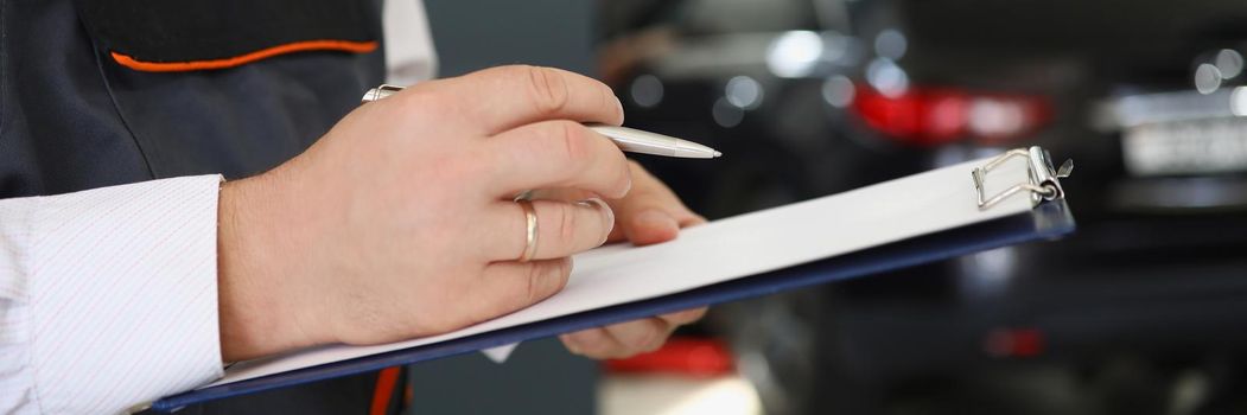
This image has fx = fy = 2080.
In terms of distance to the camera, which is greater: the orange trim on uniform at pixel (245,57) or the spot at (269,230)? The orange trim on uniform at pixel (245,57).
Tell me how far into the scene the metal clipboard clip sits, measured from the camera. Approximately 0.673 m.
How far does the white paper at pixel (732,251) lie from the point of view of this shot? Approximately 0.712 m.
how about the spot at (427,275), is it farther than 0.5 m from the camera
Answer yes or no. Yes.
What is the distance between the camera and the blue clipboard at pixel (700,297)? Approximately 0.651 m.
From the camera, how far is the silver pen at pixel (610,132)? Approximately 0.693 m.
I'm wondering how far the white paper at pixel (732,251) is from the silver pen at pixel (610,132). Approximately 0.061 m.
is the camera less than 0.36 m away from the spot at (242,323)
Answer yes or no. No.
